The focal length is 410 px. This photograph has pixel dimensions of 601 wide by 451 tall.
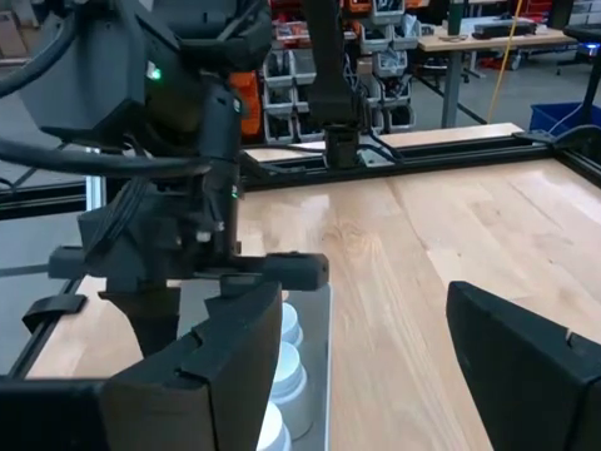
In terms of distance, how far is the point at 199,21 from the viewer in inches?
9.85

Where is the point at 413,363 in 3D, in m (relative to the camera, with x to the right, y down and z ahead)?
(0.101, 0.123, 0.351)

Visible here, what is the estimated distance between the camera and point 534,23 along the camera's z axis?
6.907 feet

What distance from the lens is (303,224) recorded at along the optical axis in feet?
1.839

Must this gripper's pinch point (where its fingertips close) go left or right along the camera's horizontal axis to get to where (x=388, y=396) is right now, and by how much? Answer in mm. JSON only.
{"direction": "right", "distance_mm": 56}

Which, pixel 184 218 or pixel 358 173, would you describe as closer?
pixel 184 218

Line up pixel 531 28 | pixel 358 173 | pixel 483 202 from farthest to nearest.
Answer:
pixel 531 28 → pixel 358 173 → pixel 483 202

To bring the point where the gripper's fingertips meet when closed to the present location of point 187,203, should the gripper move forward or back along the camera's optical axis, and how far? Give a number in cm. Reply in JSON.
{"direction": "forward", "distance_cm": 12.4}

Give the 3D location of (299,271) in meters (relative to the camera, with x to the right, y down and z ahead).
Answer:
(0.000, 0.027, 0.237)

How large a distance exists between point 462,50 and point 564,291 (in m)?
2.309

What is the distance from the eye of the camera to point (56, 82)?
7.66 inches

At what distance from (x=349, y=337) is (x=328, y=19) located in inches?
14.91

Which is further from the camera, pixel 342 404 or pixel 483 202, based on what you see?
pixel 483 202

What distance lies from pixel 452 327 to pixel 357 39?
225.6 cm

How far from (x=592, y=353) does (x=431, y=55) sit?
2.371 metres

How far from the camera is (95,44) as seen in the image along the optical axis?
191mm

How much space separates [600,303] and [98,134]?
45.4cm

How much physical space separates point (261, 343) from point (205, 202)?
17.1cm

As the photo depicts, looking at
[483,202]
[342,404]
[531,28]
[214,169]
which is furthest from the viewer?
[531,28]

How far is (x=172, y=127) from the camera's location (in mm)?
221

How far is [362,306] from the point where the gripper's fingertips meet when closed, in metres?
0.319

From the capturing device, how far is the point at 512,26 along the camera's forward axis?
1.954m

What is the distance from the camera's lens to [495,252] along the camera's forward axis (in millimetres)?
468

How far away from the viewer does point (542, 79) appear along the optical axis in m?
3.919

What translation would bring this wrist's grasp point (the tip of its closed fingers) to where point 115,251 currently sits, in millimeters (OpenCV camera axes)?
(-115, -5, 113)

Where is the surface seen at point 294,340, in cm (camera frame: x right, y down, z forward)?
(-0.4, 8.7, 30.7)

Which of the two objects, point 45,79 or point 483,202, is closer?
point 45,79
